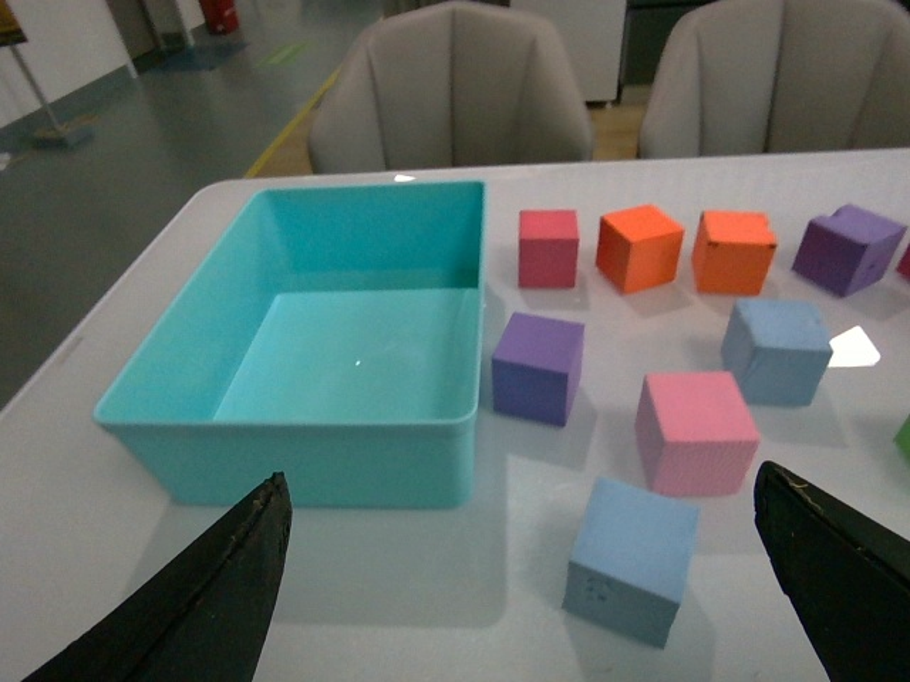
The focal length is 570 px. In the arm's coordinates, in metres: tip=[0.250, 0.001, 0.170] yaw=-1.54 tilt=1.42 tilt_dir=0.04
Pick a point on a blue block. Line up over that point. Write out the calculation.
Blue block: at (774, 351)
Spot straight below the gripper: below the image
Error right in the image ~ 0.217 m
Error up in the image ~ 0.253 m
Image right, in the arm's axes = (cos(yaw), sin(yaw)) = (cos(-1.54), sin(-1.54)) = (0.031, -1.000)
Image up, in the arm's axes = (-sin(yaw), cos(yaw)) = (1.000, 0.031)
Move = error right * image right + error up * image up = 0.217 * (0.031, -1.000) + 0.253 * (1.000, 0.031) = (0.260, -0.209) m
New position = tip + move = (0.250, 0.001) + (0.260, -0.209) = (0.510, -0.208) m
Distance to move = sqrt(0.260**2 + (-0.209)**2) = 0.334 m
Lined up before moving (within 0.02 m)? 0.334 >= 0.02, so no
